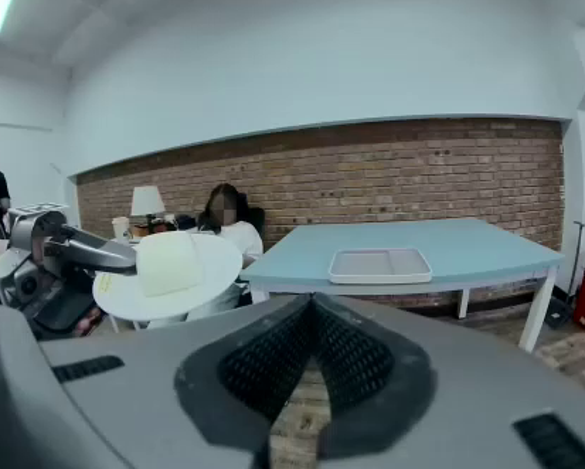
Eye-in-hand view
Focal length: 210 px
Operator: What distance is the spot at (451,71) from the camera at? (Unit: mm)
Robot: 853 mm
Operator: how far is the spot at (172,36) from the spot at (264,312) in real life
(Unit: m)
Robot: 2.354 m
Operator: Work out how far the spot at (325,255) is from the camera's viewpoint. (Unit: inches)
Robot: 35.6 in
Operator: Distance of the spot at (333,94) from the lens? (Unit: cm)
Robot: 110.6 cm
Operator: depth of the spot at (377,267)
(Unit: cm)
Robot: 69.1 cm
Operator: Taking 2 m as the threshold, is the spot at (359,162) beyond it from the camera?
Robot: No
